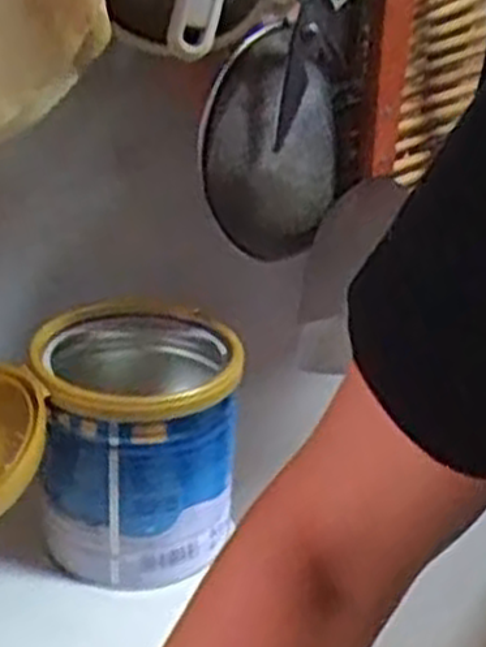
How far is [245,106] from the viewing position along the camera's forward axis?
0.565m

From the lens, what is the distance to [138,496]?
601mm

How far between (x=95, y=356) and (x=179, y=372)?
0.202 ft

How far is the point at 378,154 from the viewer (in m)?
0.617

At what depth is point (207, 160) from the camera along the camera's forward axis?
58.3 centimetres

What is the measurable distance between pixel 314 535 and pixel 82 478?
0.873 ft

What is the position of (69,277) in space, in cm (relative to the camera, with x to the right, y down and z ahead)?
(-12.8, -3.4, 74.5)

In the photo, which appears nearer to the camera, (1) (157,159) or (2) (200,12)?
(2) (200,12)

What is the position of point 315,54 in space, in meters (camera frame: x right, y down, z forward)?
(0.041, -0.152, 0.557)

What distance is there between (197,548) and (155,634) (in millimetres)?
60

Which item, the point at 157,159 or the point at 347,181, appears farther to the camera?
the point at 157,159

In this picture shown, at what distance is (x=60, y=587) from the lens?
2.079ft

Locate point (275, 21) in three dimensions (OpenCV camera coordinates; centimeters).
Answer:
(2.0, -18.0, 59.3)

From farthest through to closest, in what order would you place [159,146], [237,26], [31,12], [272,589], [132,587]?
[159,146], [132,587], [237,26], [31,12], [272,589]

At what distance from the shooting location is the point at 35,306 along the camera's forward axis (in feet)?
2.447

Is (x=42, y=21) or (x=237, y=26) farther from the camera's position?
(x=237, y=26)

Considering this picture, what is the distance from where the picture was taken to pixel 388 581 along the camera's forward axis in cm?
37.8

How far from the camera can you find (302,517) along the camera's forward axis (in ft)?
1.231

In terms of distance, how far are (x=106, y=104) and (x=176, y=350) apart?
17.3cm

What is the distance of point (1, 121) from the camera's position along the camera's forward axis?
0.510 meters

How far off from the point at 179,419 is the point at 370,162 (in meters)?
0.198

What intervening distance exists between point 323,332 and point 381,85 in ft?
0.578

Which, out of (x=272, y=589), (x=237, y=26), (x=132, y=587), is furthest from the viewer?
(x=132, y=587)
